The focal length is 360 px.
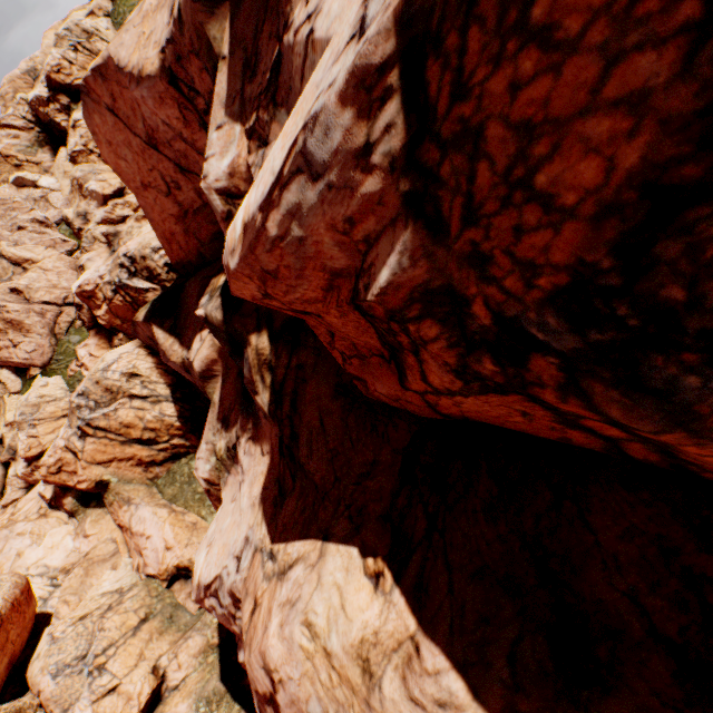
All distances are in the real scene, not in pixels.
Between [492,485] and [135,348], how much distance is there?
102 ft

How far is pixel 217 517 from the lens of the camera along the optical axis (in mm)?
18078

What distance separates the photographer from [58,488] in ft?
95.5

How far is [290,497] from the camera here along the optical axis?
12414 mm

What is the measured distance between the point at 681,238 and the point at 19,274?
49369 millimetres

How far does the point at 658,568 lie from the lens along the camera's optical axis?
20.3 ft

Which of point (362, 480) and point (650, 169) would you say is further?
point (362, 480)

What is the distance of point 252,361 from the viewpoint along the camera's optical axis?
14.3 m

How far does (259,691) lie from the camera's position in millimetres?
9750

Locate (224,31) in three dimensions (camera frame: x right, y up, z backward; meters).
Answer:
(-4.39, 10.79, -11.84)

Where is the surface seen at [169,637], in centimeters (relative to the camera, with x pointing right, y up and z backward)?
(-1117, -1684, -2134)

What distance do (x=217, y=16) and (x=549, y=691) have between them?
1937cm

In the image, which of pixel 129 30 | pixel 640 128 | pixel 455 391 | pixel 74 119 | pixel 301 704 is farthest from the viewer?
pixel 74 119

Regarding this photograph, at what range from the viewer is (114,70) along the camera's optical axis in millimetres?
18031

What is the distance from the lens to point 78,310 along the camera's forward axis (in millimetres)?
34281

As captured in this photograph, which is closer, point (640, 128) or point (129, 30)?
point (640, 128)

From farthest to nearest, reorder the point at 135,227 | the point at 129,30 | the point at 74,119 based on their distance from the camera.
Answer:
the point at 74,119 → the point at 135,227 → the point at 129,30

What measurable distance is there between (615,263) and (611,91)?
4.46ft

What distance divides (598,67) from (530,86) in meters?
0.55

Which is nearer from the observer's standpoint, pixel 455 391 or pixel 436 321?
pixel 436 321

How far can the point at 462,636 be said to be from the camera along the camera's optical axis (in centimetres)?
667

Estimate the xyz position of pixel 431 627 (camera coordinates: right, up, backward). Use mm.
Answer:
(1472, -5309, -6977)

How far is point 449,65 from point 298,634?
450 inches
